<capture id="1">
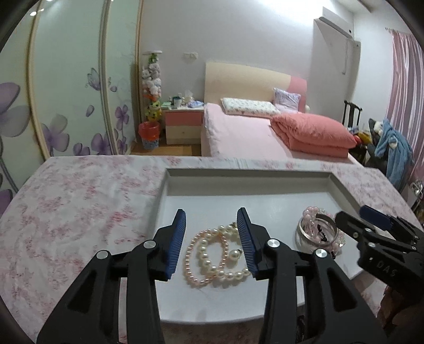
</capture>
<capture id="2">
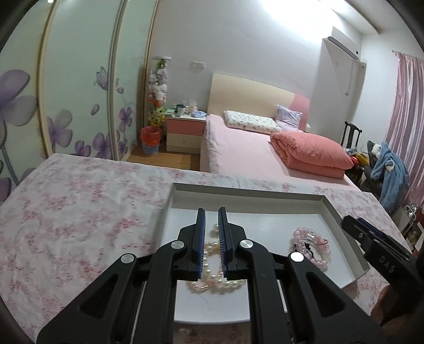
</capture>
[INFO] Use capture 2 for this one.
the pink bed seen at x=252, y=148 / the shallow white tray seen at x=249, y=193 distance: 1.137 metres
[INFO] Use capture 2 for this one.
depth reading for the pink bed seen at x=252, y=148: 1.362 metres
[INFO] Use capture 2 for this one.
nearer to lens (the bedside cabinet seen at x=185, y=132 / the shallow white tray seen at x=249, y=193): the shallow white tray
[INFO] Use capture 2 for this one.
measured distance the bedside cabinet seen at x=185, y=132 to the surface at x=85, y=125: 1.188 metres
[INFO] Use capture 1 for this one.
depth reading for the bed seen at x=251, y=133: 1.317 metres
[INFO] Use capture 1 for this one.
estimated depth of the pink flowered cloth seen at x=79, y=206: 0.202 metres
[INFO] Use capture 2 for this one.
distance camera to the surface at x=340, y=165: 1.097 metres
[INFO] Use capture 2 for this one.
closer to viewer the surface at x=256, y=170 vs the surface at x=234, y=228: the surface at x=234, y=228
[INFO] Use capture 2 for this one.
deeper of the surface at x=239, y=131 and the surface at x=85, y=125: the surface at x=239, y=131
